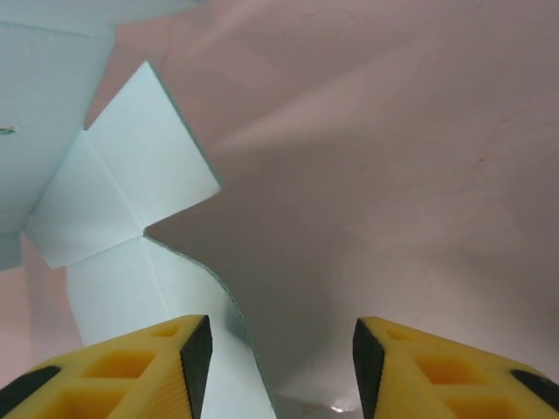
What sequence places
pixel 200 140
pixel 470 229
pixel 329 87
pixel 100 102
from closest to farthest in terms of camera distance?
pixel 470 229
pixel 329 87
pixel 200 140
pixel 100 102

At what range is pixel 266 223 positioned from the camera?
0.15 meters

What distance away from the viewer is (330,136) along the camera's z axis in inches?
5.19

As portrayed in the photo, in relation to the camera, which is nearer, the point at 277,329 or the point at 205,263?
the point at 277,329

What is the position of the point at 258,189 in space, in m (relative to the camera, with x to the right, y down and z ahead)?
(-0.009, -0.009, 0.155)

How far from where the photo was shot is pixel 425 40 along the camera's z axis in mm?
110

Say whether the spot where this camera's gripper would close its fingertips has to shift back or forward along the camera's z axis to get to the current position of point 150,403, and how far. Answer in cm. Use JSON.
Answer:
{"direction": "back", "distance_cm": 3.9}

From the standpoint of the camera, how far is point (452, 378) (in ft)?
0.23

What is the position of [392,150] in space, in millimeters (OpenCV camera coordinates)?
(39, -20, 118)

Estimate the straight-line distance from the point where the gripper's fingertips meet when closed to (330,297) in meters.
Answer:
0.04

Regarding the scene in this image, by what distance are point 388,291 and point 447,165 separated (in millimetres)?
47

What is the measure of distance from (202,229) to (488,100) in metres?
0.14

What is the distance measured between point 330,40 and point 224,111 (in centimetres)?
6.0

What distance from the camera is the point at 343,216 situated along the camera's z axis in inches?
5.11

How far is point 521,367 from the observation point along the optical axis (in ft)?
0.21

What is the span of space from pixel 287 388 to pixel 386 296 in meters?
0.06

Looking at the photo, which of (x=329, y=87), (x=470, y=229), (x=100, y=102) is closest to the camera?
(x=470, y=229)

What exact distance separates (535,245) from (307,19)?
113 millimetres

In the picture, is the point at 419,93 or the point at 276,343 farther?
the point at 276,343

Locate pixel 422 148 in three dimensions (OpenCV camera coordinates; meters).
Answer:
(0.047, -0.020, 0.112)

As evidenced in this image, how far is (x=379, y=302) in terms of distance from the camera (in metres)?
0.12

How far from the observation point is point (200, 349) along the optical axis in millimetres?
85

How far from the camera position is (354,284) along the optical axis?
0.13 m

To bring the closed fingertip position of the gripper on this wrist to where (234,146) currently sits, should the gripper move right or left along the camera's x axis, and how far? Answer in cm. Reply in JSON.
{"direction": "left", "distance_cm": 2.2}

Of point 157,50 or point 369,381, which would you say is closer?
point 369,381

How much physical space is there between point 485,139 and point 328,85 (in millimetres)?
58

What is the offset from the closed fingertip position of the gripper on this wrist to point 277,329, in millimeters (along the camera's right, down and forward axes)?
(-2, 19, 57)
